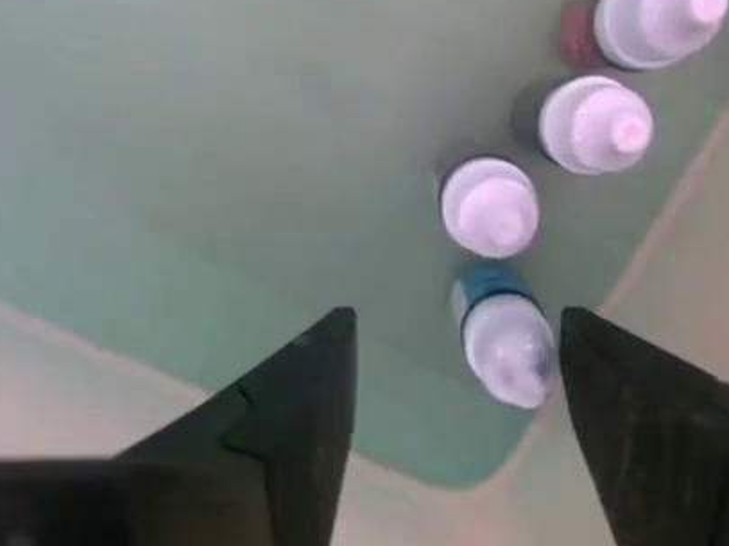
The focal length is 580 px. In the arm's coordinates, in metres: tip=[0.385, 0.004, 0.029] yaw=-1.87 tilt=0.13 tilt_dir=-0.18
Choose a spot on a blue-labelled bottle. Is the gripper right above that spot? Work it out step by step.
Blue-labelled bottle: pixel (506, 339)
Where the gripper would land: (473, 335)
Error right in the image ≈ 0.006 m
Error up in the image ≈ 0.001 m
Image right, in the arm's axes = (cos(yaw), sin(yaw)) = (cos(-1.87), sin(-1.87)) = (-0.295, -0.956)
Image up, in the arm's axes = (-sin(yaw), cos(yaw)) = (0.956, -0.295)
Move = error right * image right + error up * image up = 0.006 * (-0.295, -0.956) + 0.001 * (0.956, -0.295) = (-0.001, -0.006) m
New position = tip + move = (0.385, 0.004) + (-0.001, -0.006) = (0.384, -0.002) m
Length of the move = sqrt((-0.001)^2 + (-0.006)^2) = 0.006 m
Lined up (within 0.02 m)? 0.006 < 0.02, so yes
